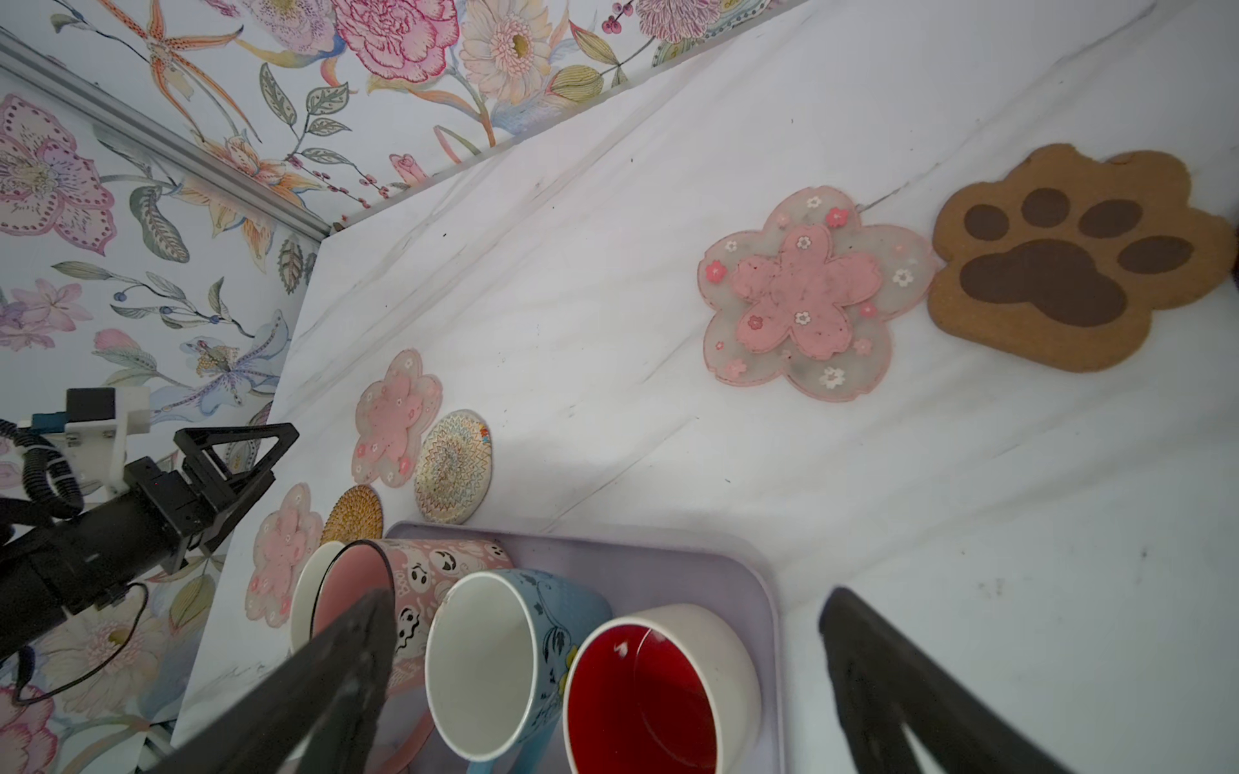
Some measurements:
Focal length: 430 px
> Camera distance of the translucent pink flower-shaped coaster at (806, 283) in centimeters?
30.8 centimetres.
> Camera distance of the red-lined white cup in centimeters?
26.8 centimetres.
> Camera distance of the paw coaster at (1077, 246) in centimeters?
23.5 centimetres.
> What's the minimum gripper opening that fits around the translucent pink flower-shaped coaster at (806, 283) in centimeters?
14.5 centimetres.
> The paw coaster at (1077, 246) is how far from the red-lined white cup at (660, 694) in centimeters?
33.7 centimetres.
